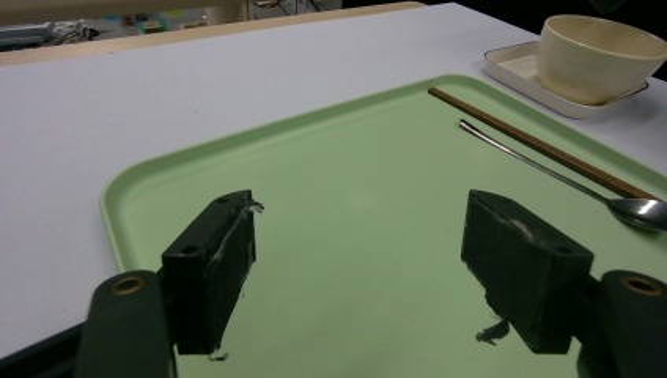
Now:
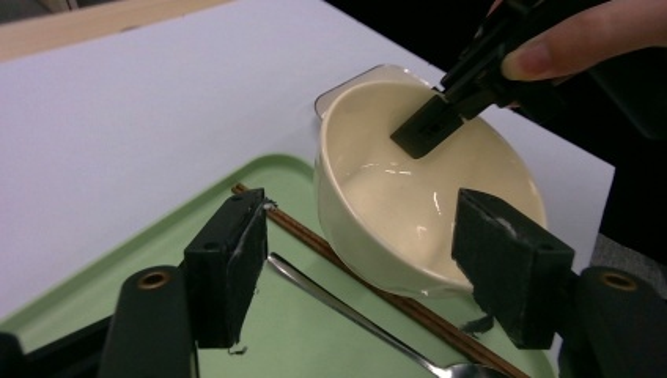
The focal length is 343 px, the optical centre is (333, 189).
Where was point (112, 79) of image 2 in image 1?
[342, 38]
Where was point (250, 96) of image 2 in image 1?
[433, 54]
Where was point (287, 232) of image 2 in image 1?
[470, 116]
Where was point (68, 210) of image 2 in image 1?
[330, 86]
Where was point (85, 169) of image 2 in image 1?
[335, 72]
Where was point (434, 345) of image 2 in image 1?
[596, 189]
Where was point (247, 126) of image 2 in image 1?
[433, 67]
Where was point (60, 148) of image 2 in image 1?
[320, 62]
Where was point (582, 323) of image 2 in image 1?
on the gripper
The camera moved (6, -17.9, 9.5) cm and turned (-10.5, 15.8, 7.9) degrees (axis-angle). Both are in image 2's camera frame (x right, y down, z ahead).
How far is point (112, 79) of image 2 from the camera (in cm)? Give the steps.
In image 1: (342, 38)
Lens distortion: small
Corrected for the turn = (342, 38) rotated by (10.5, -15.8, -7.9) degrees = (212, -46)
Disparity in y = -46 - 79 = -125 px
Pixels from centre = -46 - 189 = -235 px
Depth = (focal length * move down - pixels from centre * move ahead) / disparity = (343 * (-17.9) - (-235) * 9.5) / (-125) = (-6139.7 - (-2232.5)) / (-125) = -3907.2 / (-125) = 31.3 cm
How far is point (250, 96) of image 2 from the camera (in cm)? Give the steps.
In image 1: (433, 54)
Lens distortion: small
Corrected for the turn = (433, 54) rotated by (10.5, -15.8, -7.9) degrees = (316, -26)
Disparity in y = -26 - 96 = -122 px
Pixels from centre = -26 - 189 = -215 px
Depth = (focal length * move down - pixels from centre * move ahead) / disparity = (343 * (-17.9) - (-215) * 9.5) / (-122) = (-6139.7 - (-2042.5)) / (-122) = -4097.2 / (-122) = 33.6 cm
